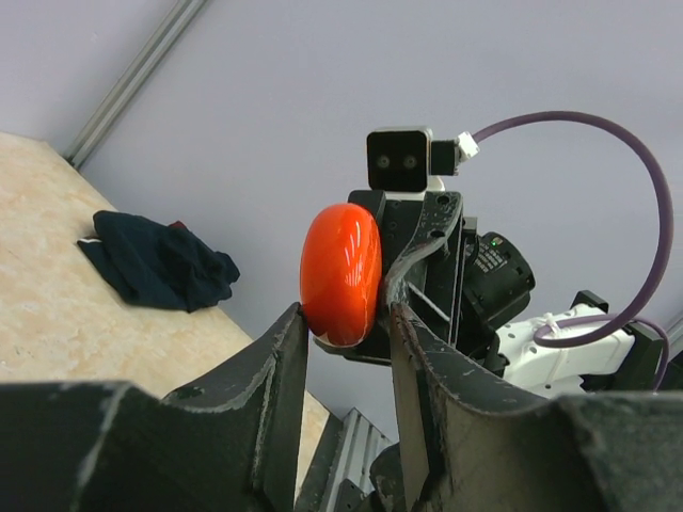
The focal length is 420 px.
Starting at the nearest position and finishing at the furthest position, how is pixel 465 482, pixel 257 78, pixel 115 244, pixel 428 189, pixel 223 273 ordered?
pixel 465 482 → pixel 428 189 → pixel 115 244 → pixel 223 273 → pixel 257 78

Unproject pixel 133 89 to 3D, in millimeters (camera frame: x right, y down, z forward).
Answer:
(-401, -316, 777)

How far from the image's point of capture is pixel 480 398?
0.066 metres

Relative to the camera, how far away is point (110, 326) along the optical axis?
1.611ft

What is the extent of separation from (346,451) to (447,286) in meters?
0.523

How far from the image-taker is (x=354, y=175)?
750 mm

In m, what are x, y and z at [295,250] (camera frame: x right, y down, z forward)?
(-0.096, -0.012, 0.774)

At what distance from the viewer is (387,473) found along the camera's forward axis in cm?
44.6

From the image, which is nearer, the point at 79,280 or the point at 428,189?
the point at 428,189

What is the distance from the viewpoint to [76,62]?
0.675 metres

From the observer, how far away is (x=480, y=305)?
304mm

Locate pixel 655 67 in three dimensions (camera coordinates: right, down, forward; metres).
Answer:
(0.498, -0.305, 0.665)

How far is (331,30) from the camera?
73.4cm

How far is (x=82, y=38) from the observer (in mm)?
654

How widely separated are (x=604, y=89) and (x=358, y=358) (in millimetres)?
701

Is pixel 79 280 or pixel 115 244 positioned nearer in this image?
pixel 79 280

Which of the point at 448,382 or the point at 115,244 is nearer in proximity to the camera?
the point at 448,382

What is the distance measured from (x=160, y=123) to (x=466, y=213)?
1.953 feet

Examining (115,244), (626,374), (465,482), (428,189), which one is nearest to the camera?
(465,482)

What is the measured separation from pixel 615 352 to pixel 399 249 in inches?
12.32

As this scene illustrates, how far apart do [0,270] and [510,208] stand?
711 mm

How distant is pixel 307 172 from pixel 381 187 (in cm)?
49.3

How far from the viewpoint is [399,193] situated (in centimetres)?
28.6
